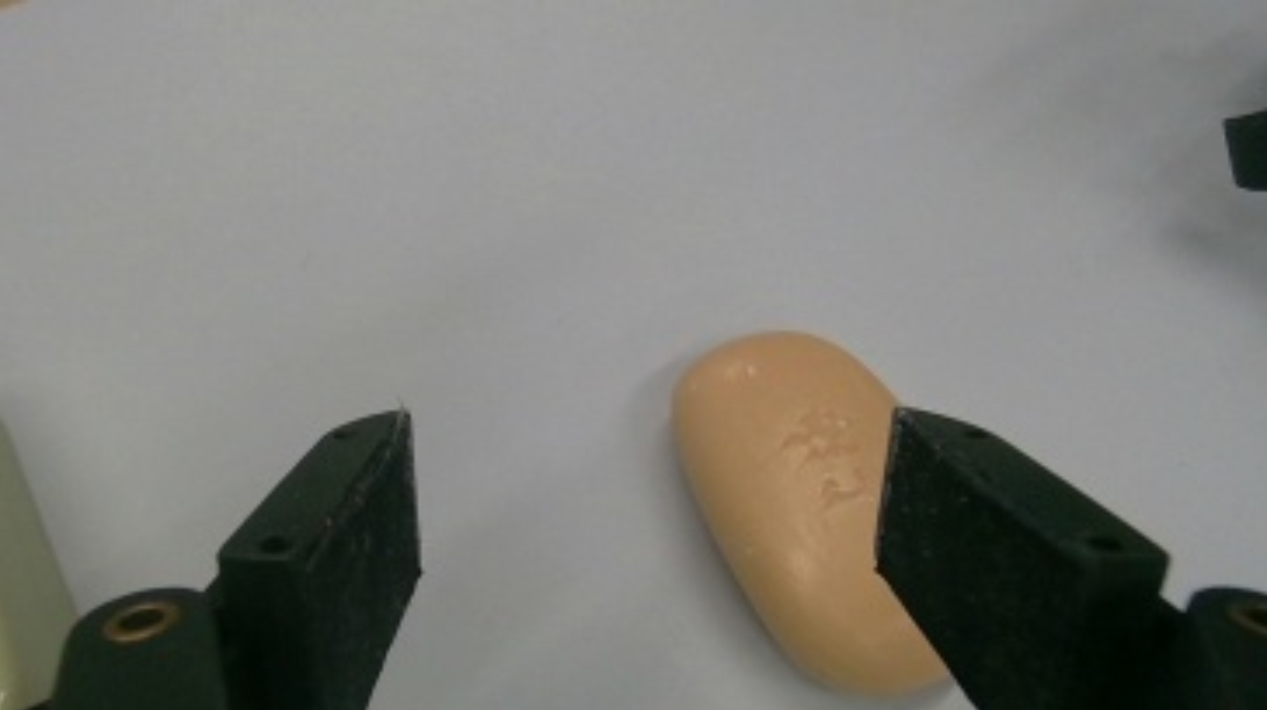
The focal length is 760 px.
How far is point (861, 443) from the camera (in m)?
0.172
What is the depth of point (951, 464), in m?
0.085
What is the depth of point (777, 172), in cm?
25.7
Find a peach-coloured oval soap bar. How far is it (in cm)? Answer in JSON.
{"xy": [784, 408], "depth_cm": 17.8}
